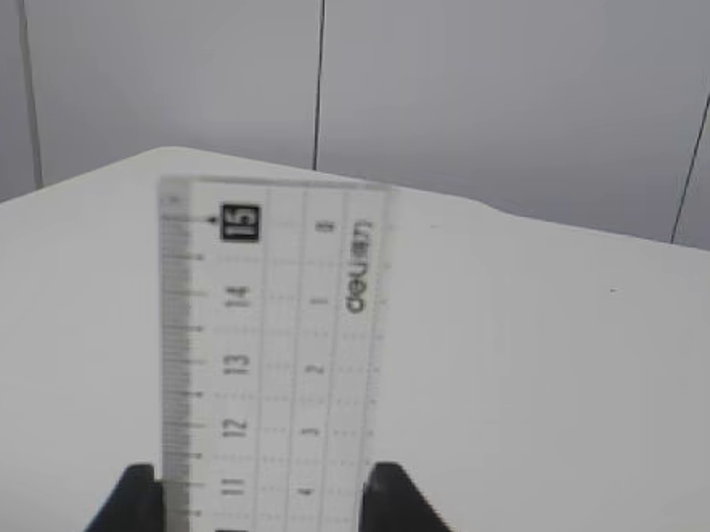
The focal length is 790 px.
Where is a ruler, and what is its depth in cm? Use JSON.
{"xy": [272, 266], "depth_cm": 9.8}
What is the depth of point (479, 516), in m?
0.391
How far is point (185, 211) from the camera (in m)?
0.096
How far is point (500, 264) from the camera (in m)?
0.667
